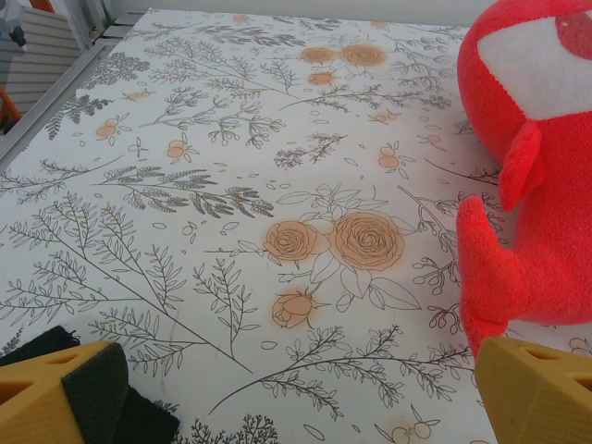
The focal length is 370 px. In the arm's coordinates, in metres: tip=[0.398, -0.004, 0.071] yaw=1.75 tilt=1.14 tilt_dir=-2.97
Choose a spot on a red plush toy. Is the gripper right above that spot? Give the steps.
Red plush toy: pixel (524, 57)
Going straight down, the gripper lands at: (296, 416)
Error right in the picture ≈ 0.109 m
Error up in the picture ≈ 0.139 m
Picture right, in the arm's axes = (cos(yaw), sin(yaw)) = (cos(1.75), sin(1.75)) = (-0.178, 0.984)
Picture up, in the arm's axes = (-sin(yaw), cos(yaw)) = (-0.984, -0.178)
Move = error right · picture right + error up · picture up = 0.109 · (-0.178, 0.984) + 0.139 · (-0.984, -0.178) = (-0.156, 0.083) m
Goal = tip + move = (0.398, -0.004) + (-0.156, 0.083) = (0.242, 0.079) m
Length of the move = √((-0.156)² + 0.083²) = 0.177 m
Lined up (within 0.02 m)? 0.177 ≥ 0.02, so no
